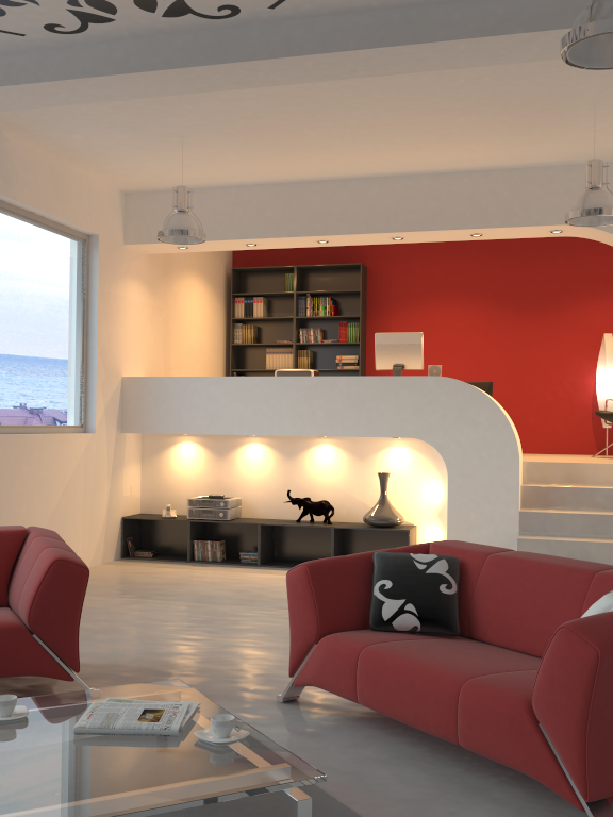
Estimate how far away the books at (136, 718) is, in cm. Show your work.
Edge pixels: (81, 714), (191, 717)
Physical size ~ 37.0 cm
Size in the image = sqrt((191 - 81)**2 + (717 - 714)**2) = 110 px
Focal length ~ 940 px
Distance = focal length * physical size / size in the image = 940 * 37.0 / 110 = 316.2 cm
